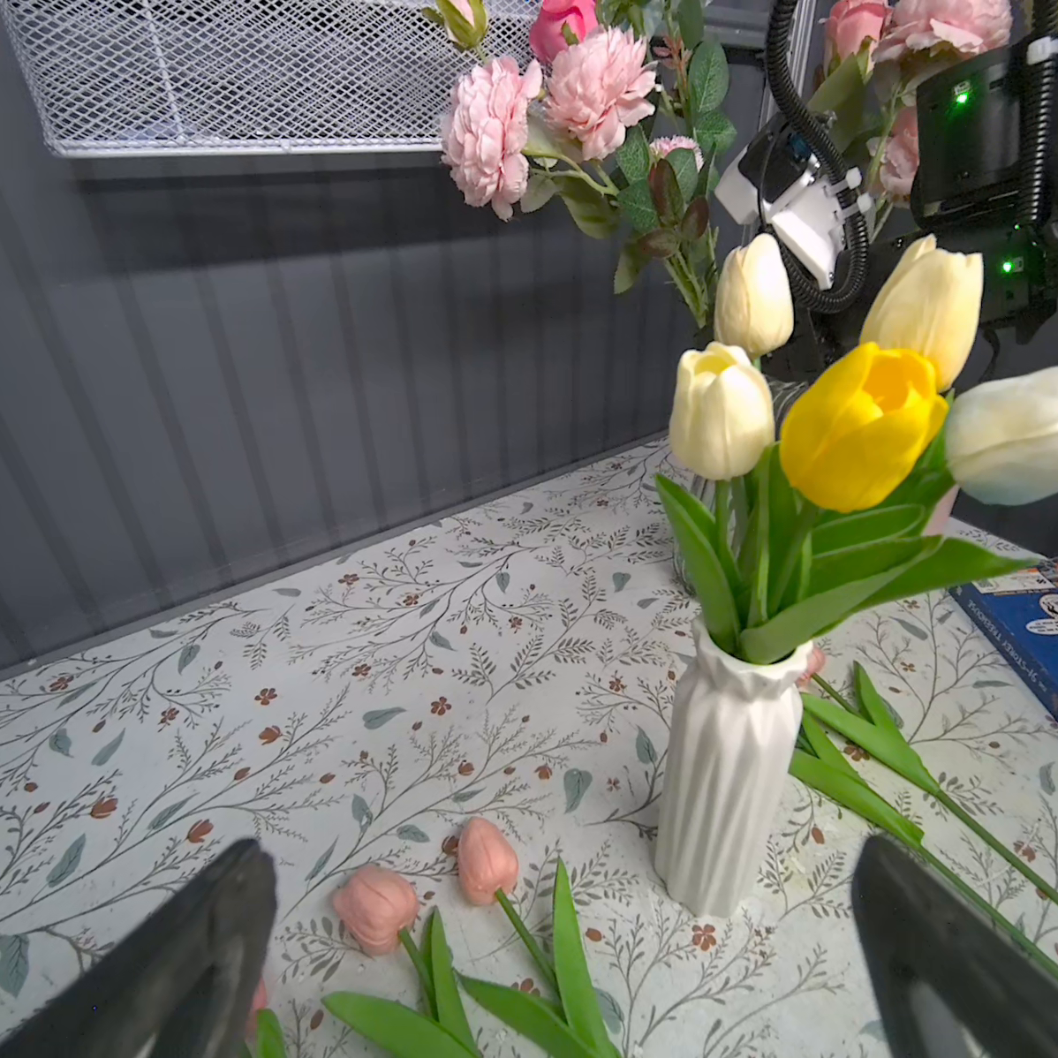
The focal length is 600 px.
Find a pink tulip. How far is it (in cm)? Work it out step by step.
Position in the image: (377, 895)
Edge pixels: (349, 879), (401, 931)
Size in the image = √((401 - 349)² + (931 - 879)²) = 74 px
Real size ≈ 3.8 cm
Depth = focal length · real size / size in the image = 600 · 3.8 / 74 = 30.8 cm
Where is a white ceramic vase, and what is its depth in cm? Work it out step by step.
Position in the image: (736, 700)
Edge pixels: (665, 762), (783, 785)
Size in the image = √((783 - 665)² + (785 - 762)²) = 120 px
Real size ≈ 5.6 cm
Depth = focal length · real size / size in the image = 600 · 5.6 / 120 = 28.0 cm
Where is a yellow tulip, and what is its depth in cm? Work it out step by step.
Position in the image: (866, 421)
Edge pixels: (816, 380), (909, 469)
Size in the image = √((909 - 816)² + (469 - 380)²) = 129 px
Real size ≈ 3.1 cm
Depth = focal length · real size / size in the image = 600 · 3.1 / 129 = 14.4 cm
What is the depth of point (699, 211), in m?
0.394
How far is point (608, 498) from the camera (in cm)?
72.4
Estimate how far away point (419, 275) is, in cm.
60.0
